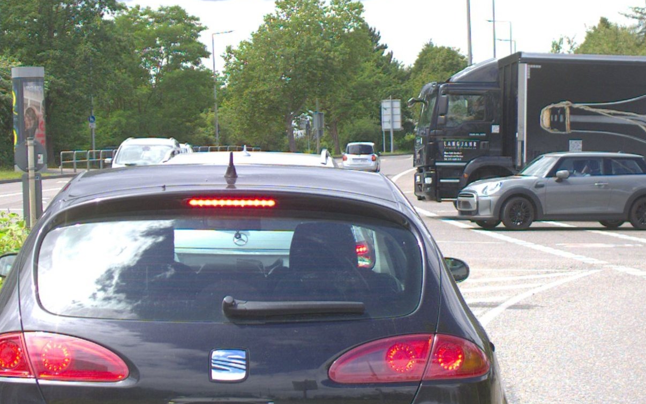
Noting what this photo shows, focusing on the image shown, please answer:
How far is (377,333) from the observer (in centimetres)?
520

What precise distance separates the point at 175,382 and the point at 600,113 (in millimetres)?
33924

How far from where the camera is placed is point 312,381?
514 cm

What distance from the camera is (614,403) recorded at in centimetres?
1117

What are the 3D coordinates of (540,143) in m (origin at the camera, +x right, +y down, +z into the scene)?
(4.60, -1.23, 38.98)

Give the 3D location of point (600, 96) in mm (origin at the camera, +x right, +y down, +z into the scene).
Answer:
(5761, -2186, 38327)

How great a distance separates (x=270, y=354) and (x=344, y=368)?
226 millimetres

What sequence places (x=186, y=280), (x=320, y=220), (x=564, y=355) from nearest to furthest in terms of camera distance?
(x=320, y=220) < (x=186, y=280) < (x=564, y=355)

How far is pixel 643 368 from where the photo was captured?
12947mm

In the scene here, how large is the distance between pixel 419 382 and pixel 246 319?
523 millimetres

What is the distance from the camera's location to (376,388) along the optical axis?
5.23 meters

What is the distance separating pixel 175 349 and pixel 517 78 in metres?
33.7

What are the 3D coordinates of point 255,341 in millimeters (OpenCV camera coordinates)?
(-189, 389, 5171)

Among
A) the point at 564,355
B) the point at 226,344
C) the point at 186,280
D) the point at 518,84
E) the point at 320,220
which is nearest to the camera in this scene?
the point at 226,344

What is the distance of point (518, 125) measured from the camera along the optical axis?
38.3m

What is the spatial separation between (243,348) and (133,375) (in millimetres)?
349

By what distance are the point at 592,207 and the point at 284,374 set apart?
2896 cm

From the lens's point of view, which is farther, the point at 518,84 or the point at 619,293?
the point at 518,84

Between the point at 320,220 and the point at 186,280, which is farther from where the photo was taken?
the point at 186,280

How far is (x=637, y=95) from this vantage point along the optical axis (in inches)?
1512

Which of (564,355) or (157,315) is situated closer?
(157,315)

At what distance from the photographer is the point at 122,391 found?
5111 mm

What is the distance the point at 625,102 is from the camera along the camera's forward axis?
126 feet
